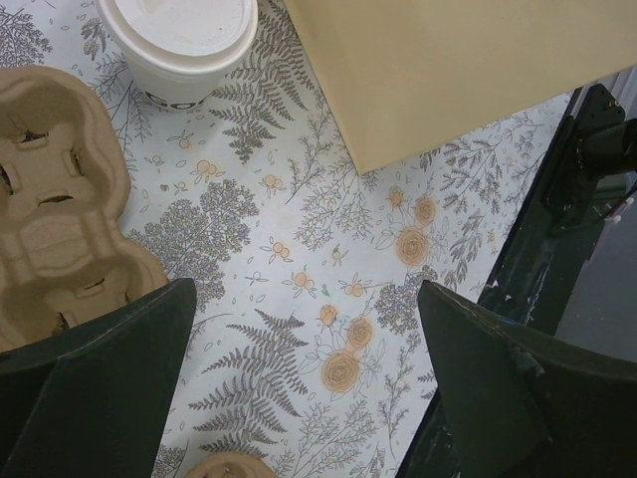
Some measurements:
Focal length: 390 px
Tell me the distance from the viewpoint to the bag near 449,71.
27.5 cm
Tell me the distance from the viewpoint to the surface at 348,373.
38.0 cm
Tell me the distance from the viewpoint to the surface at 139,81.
27.6 cm
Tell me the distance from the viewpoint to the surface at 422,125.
31.3 cm
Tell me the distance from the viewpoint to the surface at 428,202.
41.9 cm
